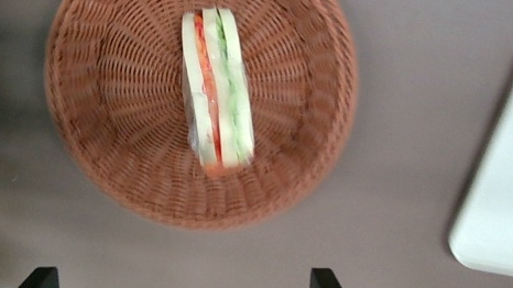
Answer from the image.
If a robot planned a grasp for the round reddish-brown basket at (x=115, y=52) assuming it was the size of the sandwich, would it underestimate or overestimate the object's width? underestimate
If the sandwich were laid flat and centered on top of the round reddish-brown basket at (x=115, y=52), would it overhang the edges? no
